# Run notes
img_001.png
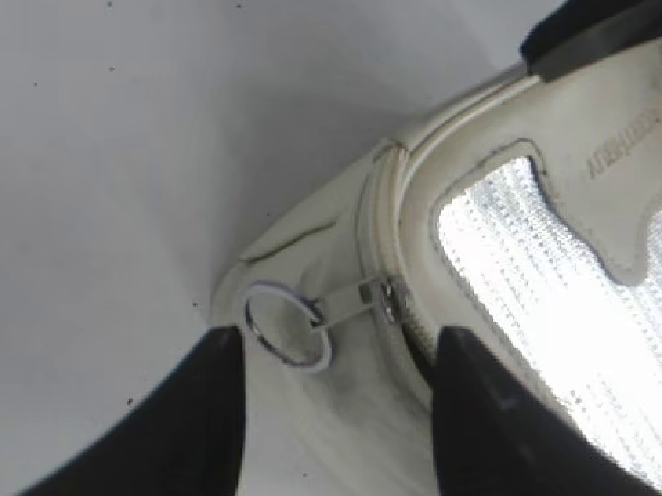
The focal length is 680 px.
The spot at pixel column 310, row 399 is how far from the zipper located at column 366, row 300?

The real-world distance between the zipper located at column 366, row 300 and the spot at pixel column 310, row 399 is approximately 6.5 cm.

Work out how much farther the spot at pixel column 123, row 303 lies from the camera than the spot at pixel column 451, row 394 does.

The spot at pixel column 123, row 303 is more remote from the camera than the spot at pixel column 451, row 394 by 15.8 cm.

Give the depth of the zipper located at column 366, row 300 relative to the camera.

From where the picture was taken, the zipper located at column 366, row 300 is about 16.2 cm away.

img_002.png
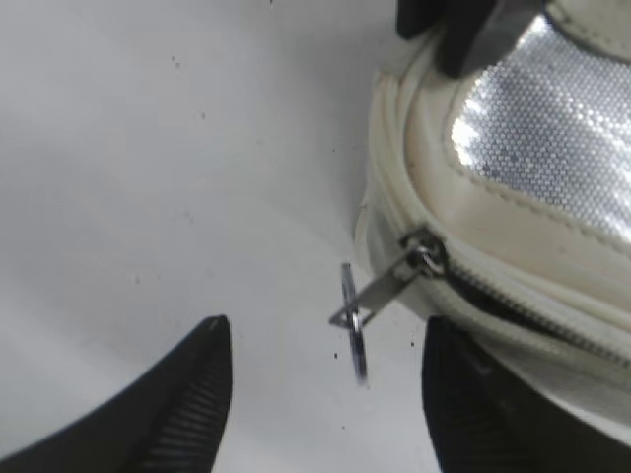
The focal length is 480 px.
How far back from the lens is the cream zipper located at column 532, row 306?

The camera sees the cream zipper located at column 532, row 306 at a depth of 9.6 cm.

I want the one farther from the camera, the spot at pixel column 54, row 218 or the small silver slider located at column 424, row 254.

From the camera's viewpoint, the farther of the spot at pixel column 54, row 218 and the small silver slider located at column 424, row 254 is the spot at pixel column 54, row 218.

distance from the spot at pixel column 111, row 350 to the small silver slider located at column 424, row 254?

The distance of the spot at pixel column 111, row 350 from the small silver slider located at column 424, row 254 is about 19.3 cm.

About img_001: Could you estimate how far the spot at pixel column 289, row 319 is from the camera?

The spot at pixel column 289, row 319 sits 19.7 cm from the camera.

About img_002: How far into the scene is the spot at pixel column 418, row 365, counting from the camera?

From the lens, the spot at pixel column 418, row 365 is about 23.1 cm away.

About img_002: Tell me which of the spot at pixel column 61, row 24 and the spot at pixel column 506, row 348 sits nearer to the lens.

For the spot at pixel column 61, row 24 versus the spot at pixel column 506, row 348, closer to the camera is the spot at pixel column 506, row 348.

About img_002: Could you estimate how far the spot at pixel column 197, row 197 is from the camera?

The distance between the lens and the spot at pixel column 197, row 197 is 25.0 cm.

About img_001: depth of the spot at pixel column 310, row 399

The camera sees the spot at pixel column 310, row 399 at a depth of 21.4 cm.

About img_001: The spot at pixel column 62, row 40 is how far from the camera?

The distance between the camera and the spot at pixel column 62, row 40 comes out to 27.9 cm.

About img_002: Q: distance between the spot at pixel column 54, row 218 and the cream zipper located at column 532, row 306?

The cream zipper located at column 532, row 306 lies at a distance from the spot at pixel column 54, row 218 of about 23.6 cm.

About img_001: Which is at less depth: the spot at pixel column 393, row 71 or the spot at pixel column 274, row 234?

Of the spot at pixel column 393, row 71 and the spot at pixel column 274, row 234, nearest the camera position is the spot at pixel column 274, row 234.

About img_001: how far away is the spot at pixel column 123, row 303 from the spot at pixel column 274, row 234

The distance from the spot at pixel column 274, row 234 to the spot at pixel column 123, row 303 is 6.7 cm.

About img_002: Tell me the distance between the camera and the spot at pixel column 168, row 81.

The spot at pixel column 168, row 81 has a depth from the camera of 26.0 cm.

